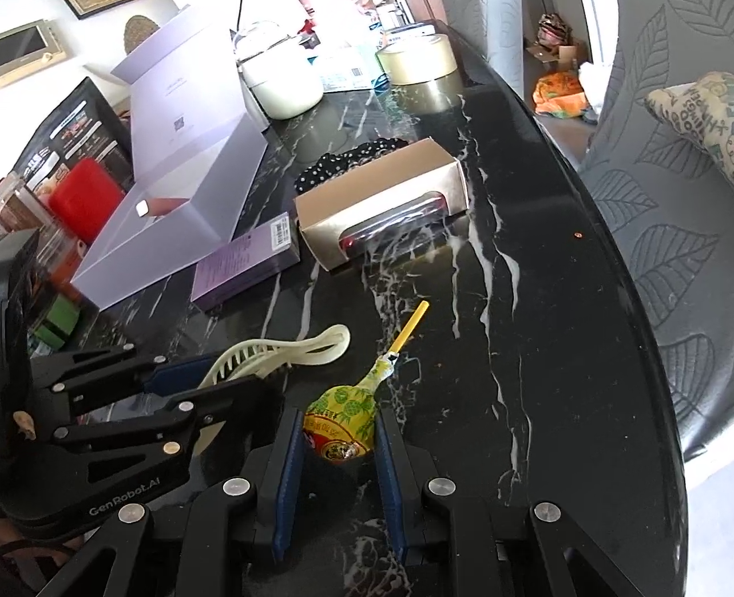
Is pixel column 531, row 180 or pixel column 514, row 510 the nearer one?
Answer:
pixel column 514, row 510
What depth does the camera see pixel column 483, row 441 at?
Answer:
approx. 5 in
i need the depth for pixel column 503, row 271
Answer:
approx. 7 in
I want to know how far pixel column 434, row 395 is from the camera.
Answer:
approx. 6 in
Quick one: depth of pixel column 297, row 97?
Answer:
approx. 18 in
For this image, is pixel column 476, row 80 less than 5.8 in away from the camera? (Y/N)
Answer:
N
